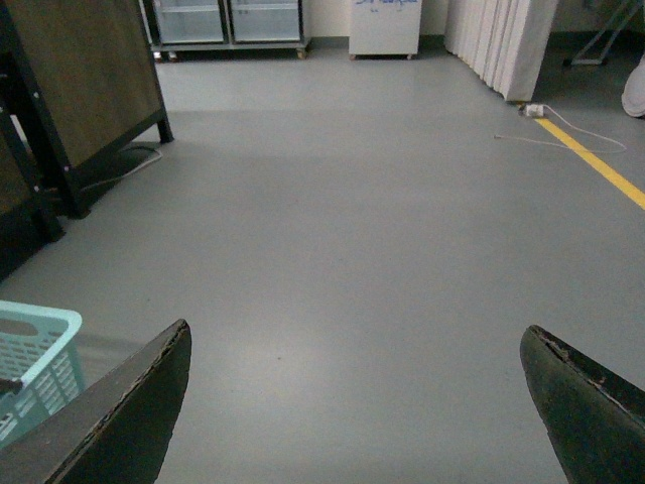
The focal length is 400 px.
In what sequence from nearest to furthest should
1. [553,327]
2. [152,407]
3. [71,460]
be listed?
1. [71,460]
2. [152,407]
3. [553,327]

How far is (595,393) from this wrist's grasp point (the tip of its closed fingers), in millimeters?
51

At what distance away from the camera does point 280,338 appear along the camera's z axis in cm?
81.6

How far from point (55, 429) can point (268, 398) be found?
2.235 feet

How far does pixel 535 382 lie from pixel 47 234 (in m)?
1.33

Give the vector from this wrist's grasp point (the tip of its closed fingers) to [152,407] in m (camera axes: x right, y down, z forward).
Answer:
(-0.042, 0.010, -0.021)

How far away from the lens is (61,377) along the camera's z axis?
536 mm

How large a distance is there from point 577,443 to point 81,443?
0.300 ft

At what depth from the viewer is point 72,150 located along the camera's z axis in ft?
3.86

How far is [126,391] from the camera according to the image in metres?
0.07

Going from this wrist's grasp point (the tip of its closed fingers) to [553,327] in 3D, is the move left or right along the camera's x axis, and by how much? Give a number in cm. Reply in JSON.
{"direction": "right", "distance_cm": 46.1}

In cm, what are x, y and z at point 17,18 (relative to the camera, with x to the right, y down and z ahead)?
(-76.1, -56.9, 99.4)

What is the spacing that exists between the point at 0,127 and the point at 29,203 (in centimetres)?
19.6

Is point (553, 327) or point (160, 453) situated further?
point (553, 327)

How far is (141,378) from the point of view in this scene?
76mm

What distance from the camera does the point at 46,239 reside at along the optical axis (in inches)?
45.22

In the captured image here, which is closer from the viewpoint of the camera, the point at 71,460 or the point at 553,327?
the point at 71,460

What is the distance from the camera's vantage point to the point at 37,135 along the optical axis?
1.09 m

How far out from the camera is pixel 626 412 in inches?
2.72

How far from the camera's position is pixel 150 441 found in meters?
0.08

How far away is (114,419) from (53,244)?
129.4 cm

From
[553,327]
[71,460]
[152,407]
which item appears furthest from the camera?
[553,327]

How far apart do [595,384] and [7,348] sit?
2.628 ft

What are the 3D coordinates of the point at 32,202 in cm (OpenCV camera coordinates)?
(-78.0, -12.0, 106.9)

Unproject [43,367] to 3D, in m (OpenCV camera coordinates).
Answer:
(-0.350, 0.151, 0.498)
